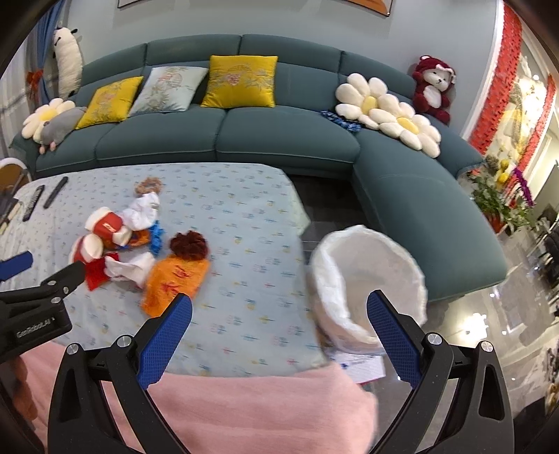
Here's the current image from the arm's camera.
**How far from the white bag @ (363,279) is the orange wrapper @ (175,281)?
A) 25.2 cm B) 44.5 cm**
B

**How far is the orange wrapper @ (175,281) from me, looking through this camera?
A) 63.4 cm B) 31.2 cm**
B

**Please tell me the depth of the spot at pixel (420,237) as seen from the camera.
A) 127.9 cm B) 27.8 cm C) 274.4 cm D) 59.6 cm**
D

**Is the spot at pixel (338,158) further away from the camera than the white bag @ (363,279)?
A) No B) Yes**
B

**Am I right that the spot at pixel (231,271) is closer to the camera than the spot at pixel (381,130), or not?
A) No B) Yes**
B

**Along the viewing direction, how far away is the spot at pixel (223,272)?
A) 25.5 cm B) 79.1 cm C) 37.2 cm D) 54.3 cm**
C

**what depth is the spot at pixel (277,249) at
A) 42.3 cm B) 24.1 cm C) 13.7 cm D) 74.2 cm**
A

**How far into the scene is the spot at pixel (296,275), counting from the camera?
A) 22.7 cm B) 38.9 cm C) 66.7 cm**
B

